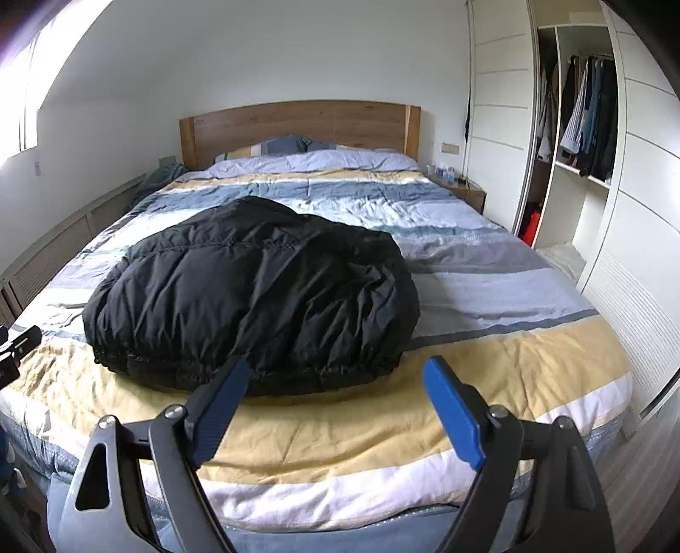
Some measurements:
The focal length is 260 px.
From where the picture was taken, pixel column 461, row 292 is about 492 millimetres away.
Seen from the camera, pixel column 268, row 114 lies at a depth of 1561 millimetres.
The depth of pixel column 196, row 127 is 1520 millimetres.
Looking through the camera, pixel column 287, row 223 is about 414 millimetres away.
